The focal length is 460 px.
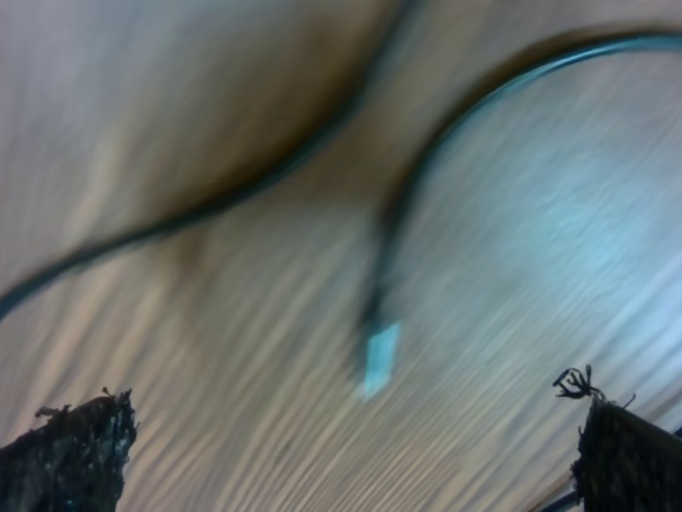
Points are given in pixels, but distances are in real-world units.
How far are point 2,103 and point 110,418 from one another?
89 millimetres

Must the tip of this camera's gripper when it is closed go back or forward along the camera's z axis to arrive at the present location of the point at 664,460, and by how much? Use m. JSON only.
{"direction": "back", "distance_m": 0.025}

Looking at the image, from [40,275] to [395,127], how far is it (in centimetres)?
11.7

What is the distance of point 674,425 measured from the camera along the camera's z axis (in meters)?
0.18

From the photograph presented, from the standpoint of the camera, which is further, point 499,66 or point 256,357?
point 256,357

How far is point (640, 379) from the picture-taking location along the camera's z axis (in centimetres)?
16.6

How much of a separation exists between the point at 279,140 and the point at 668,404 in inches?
6.94

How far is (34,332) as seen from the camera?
6.09 inches

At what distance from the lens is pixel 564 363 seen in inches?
6.40

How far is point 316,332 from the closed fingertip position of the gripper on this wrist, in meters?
0.06

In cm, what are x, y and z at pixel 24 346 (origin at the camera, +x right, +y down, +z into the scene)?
(-10.5, 3.0, 15.7)

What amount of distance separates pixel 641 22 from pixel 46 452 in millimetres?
155

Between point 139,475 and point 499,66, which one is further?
point 139,475

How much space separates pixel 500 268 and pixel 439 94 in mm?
58

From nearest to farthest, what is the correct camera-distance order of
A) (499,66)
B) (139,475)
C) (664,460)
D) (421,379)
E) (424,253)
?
(664,460)
(499,66)
(424,253)
(421,379)
(139,475)

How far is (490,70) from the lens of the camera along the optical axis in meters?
0.12

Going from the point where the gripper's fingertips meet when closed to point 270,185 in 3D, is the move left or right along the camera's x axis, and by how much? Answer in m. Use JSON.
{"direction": "left", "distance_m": 0.024}

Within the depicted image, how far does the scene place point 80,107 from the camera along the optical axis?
122mm

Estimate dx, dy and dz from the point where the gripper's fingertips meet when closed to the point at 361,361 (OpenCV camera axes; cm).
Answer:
(0.3, 0.3, 6.6)

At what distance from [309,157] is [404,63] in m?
0.04

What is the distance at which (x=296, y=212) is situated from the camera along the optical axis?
0.445 feet

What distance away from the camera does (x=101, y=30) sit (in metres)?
0.11

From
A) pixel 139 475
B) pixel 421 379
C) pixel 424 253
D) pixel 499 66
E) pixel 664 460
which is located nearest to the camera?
pixel 664 460

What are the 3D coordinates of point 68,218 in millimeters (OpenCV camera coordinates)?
(-79, -11, 136)

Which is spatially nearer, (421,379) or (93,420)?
(93,420)

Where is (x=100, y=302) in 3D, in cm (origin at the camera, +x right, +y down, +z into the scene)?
(-7.6, 1.5, 14.9)

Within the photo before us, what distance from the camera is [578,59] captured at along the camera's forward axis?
116 millimetres
